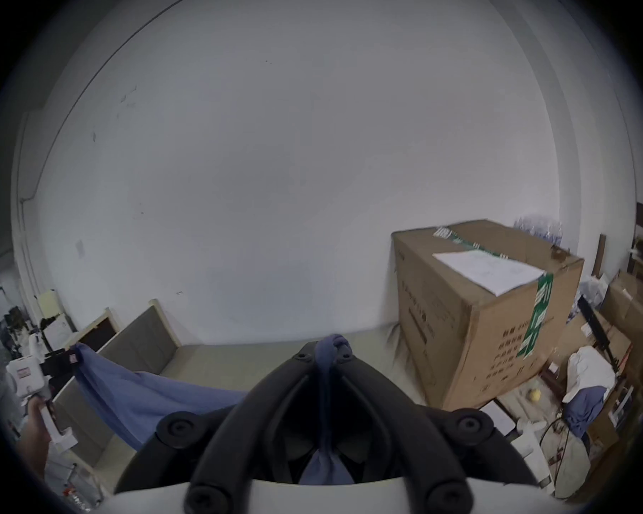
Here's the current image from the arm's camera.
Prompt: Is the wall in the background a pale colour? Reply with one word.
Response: Yes

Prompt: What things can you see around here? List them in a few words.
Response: Black gripper, blue cloth, cardboard boxes, white paper, pale wall

Prompt: Estimate depth: pixel <370, 191>. (in centimetres)
Response: 83.1 centimetres

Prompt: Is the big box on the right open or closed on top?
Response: Closed and taped

Prompt: Estimate the real-world distance between pixel <238, 356> and pixel <461, 336>. (in centimetres)
Response: 108.2 centimetres

Prompt: closest to cam between pixel <461, 336> and pixel <243, 271>?
Response: pixel <461, 336>

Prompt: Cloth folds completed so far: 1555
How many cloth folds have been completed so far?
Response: 1555 folds

Prompt: I need the actual distance from the cardboard box at <480, 319> to pixel <370, 191>, not the on-screen one. (in centimetres)
Response: 66.7 centimetres

